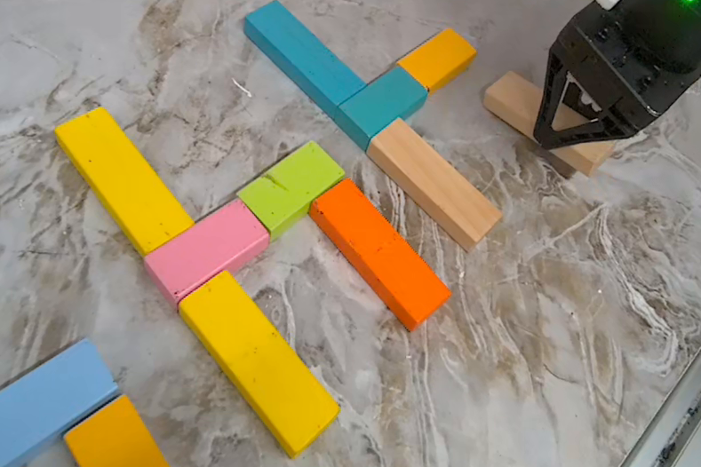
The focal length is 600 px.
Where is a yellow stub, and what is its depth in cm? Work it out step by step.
Position in the image: (134, 193)
Edges: (77, 118), (168, 240)
Size in the image = √((168 - 77)² + (240 - 118)²) = 152 px
Real size ≈ 8.6 cm
Depth = focal length × real size / size in the image = 600 × 8.6 / 152 = 33.9 cm
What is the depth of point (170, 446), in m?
0.28
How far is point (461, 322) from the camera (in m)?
0.34
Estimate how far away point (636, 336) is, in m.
0.37
